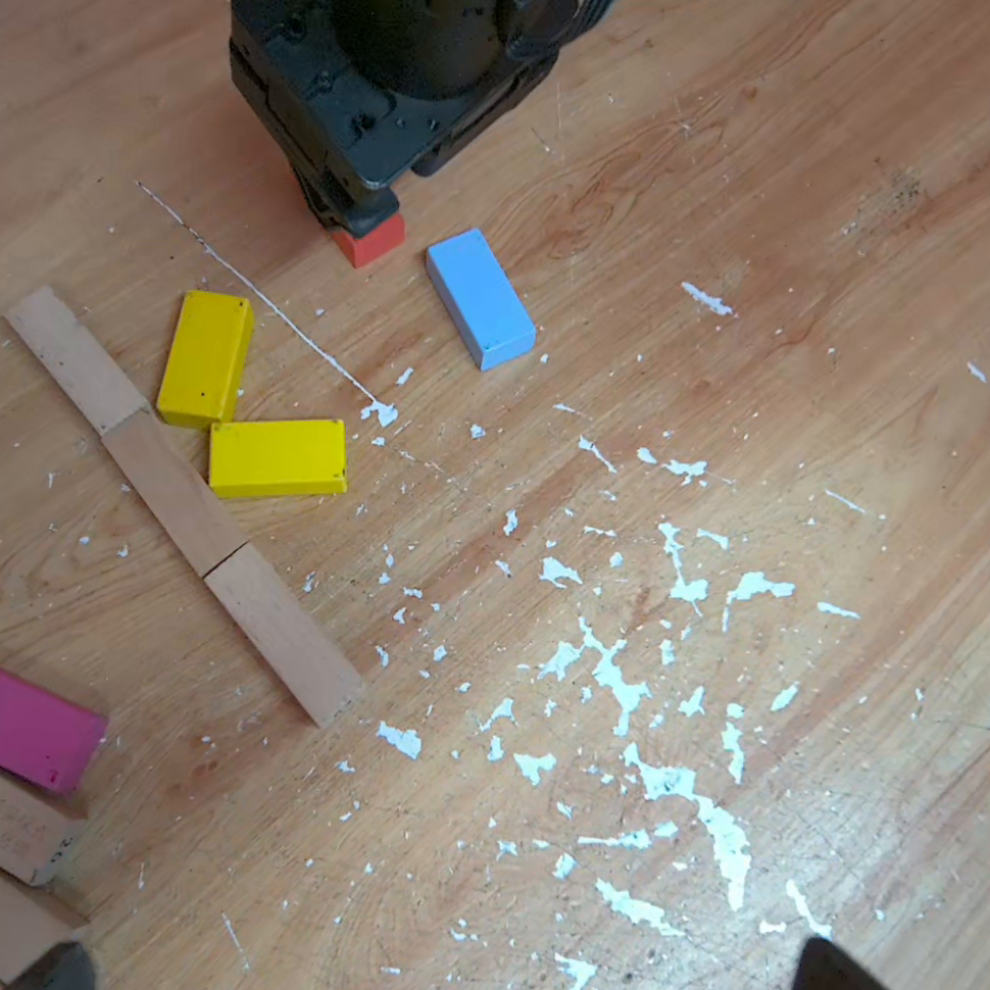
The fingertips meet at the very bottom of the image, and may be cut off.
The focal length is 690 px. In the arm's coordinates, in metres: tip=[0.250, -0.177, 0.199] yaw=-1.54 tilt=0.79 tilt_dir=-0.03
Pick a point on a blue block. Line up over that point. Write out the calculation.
Blue block: pixel (476, 290)
Going straight down, the gripper lands at: (418, 880)
Gap right in the picture ≈ 0.026 m
Gap up in the picture ≈ 0.244 m
Picture right, in the arm's axes = (cos(yaw), sin(yaw)) = (cos(-1.54), sin(-1.54)) = (0.031, -1.000)
Picture up, in the arm's axes = (-sin(yaw), cos(yaw)) = (1.000, 0.031)
Move = gap right × picture right + gap up × picture up = 0.026 × (0.031, -1.000) + 0.244 × (1.000, 0.031) = (0.245, -0.018) m
Goal = tip + move = (0.250, -0.177) + (0.245, -0.018) = (0.495, -0.195) m
Length of the move = √(0.245² + (-0.018)²) = 0.246 m
Lined up before moving (within 0.02 m)? 0.246 ≥ 0.02, so no
